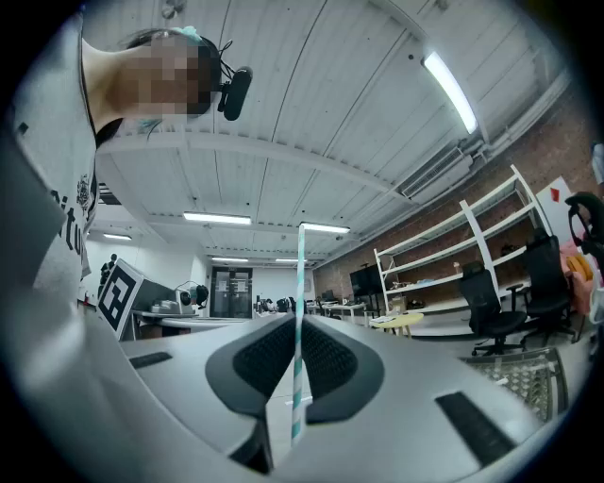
lens-to-spot at [381, 119] distance (metres): 1.2
the spot at [195, 152] distance from lens (metres): 1.4
nearer item, the spot at [386, 174] vs the spot at [215, 308]: spot at [386, 174]
